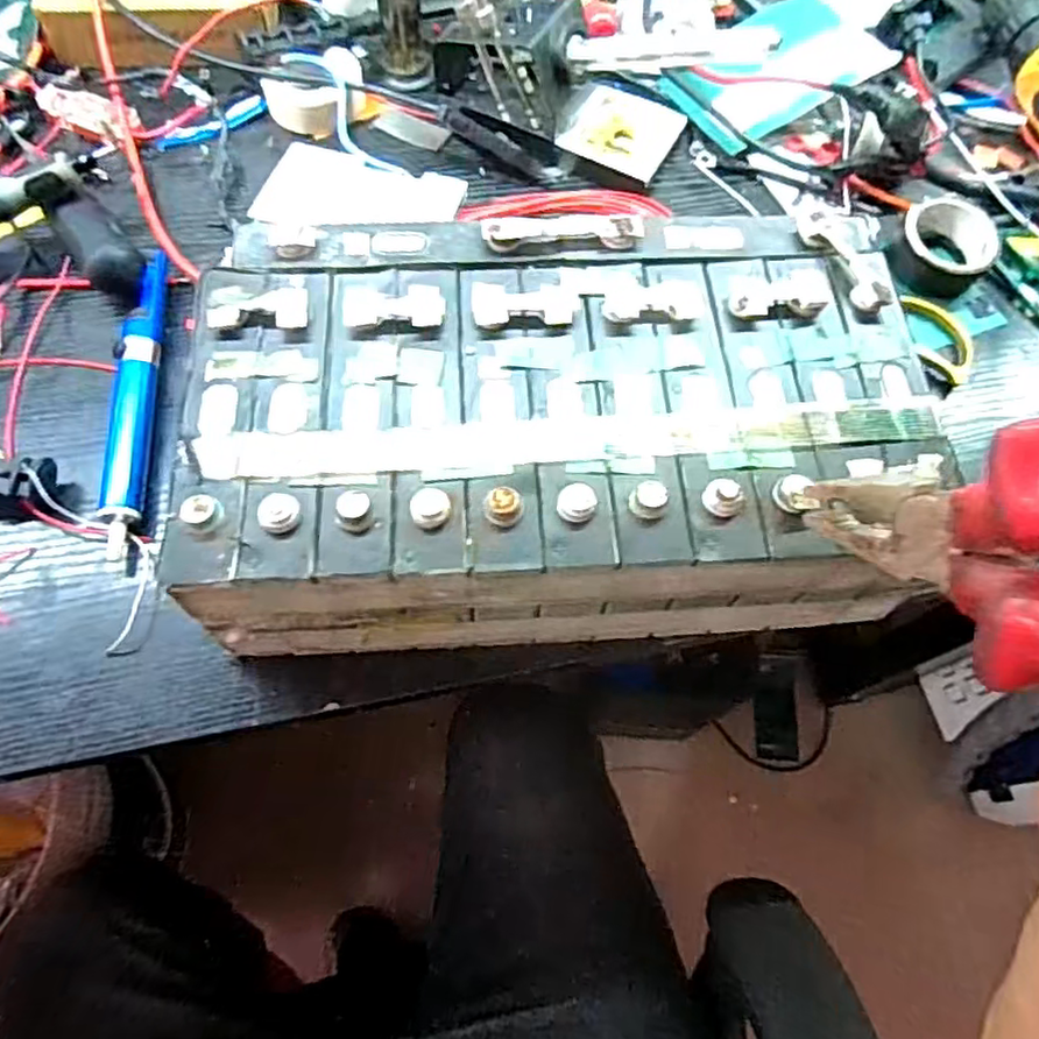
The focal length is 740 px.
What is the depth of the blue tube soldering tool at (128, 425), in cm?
40.2
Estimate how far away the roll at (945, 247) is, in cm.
46.2
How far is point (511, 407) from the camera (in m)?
0.295
